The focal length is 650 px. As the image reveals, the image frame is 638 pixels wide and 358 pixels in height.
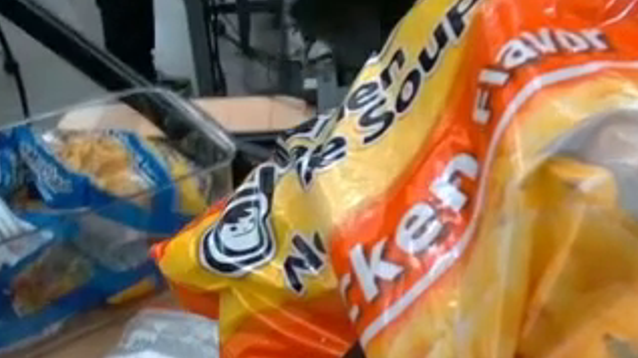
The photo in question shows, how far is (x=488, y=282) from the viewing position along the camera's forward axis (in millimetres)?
71

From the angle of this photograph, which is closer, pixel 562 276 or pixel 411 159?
pixel 562 276

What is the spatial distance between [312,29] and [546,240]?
0.170 m

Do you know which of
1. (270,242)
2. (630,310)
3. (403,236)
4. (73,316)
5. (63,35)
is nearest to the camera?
(630,310)

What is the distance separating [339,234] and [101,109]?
1.540ft

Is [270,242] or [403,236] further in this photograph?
[270,242]

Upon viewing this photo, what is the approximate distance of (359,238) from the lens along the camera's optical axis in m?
0.092

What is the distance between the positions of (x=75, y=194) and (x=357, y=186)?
363mm

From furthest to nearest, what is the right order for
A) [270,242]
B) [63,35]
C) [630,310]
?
[63,35] > [270,242] > [630,310]

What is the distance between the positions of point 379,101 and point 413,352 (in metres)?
0.047

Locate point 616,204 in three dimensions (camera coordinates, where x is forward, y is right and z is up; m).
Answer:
(0.063, 0.029, -0.002)

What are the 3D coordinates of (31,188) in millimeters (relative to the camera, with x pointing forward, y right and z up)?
(450, -193, -7)

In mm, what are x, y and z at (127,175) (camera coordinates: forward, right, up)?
(445, -127, 1)

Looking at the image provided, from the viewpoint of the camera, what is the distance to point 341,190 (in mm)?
101

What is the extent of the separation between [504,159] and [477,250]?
0.011m

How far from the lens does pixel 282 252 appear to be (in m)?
0.116

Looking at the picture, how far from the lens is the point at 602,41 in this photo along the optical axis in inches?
3.00

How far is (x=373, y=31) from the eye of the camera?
222 millimetres

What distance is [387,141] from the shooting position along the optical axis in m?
0.100

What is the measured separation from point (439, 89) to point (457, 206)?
0.019 m

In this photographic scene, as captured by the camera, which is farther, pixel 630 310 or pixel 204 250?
pixel 204 250

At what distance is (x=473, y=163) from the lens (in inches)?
3.26

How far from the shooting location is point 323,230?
0.335ft
